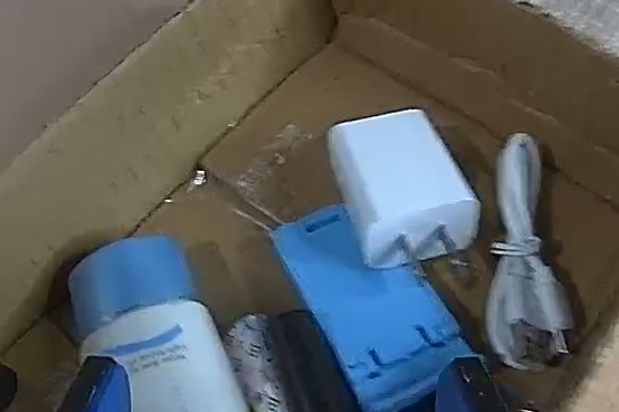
Q1. Keeping the white charger where it is, which way must the blue cap at x=134, y=283 be moved to reach it, right or left?
a. left
b. right
A1. b

Q2. Is a finger opening of 7 cm wide enough for the white charger?
a. No
b. Yes
A2. b

Q3. Relative position in the image: is the blue cap at x=134, y=283 right or left of the black cylinder?
a. left
b. right
A3. a

Q4. Choose right or left: which side of the blue cap at x=134, y=283 is the blue stand at x=367, y=312 on in the image?
a. right
b. left
A4. a

Q5. To get the blue cap at x=134, y=283 onto the white charger, is the required image direction down or up?
a. down
b. up
A5. b

